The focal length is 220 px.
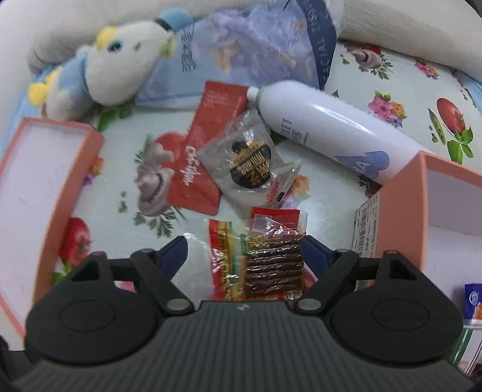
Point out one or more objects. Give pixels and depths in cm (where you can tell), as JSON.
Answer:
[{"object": "open pink box", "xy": [437, 205]}, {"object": "plush toy", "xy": [114, 66], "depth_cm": 20.8}, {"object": "red sachet", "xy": [195, 169], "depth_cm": 22.5}, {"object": "white spray bottle", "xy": [325, 126], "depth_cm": 18.4}, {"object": "black label", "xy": [247, 166], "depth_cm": 20.2}, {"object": "blue tissue pack", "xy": [253, 51], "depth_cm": 21.5}]

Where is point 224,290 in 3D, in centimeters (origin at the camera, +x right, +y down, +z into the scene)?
(-1.7, 8.9, 17.7)

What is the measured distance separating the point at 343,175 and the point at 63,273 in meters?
0.36

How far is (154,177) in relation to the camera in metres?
0.24

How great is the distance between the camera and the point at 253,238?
0.19m

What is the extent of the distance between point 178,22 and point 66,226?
1.026ft

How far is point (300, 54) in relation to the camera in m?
0.19

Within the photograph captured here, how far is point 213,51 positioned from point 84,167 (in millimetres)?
222

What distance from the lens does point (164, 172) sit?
0.24 m

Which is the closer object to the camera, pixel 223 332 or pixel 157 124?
pixel 223 332

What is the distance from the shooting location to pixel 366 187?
21.0 centimetres

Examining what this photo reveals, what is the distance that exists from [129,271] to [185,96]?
228 mm

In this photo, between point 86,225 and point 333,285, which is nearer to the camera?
point 333,285

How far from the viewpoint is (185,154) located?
230mm

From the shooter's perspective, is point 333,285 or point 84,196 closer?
point 333,285

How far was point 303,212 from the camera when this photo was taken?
0.20m

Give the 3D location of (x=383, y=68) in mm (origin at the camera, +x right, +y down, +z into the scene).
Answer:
(214, -182, 261)

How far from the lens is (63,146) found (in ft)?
0.90
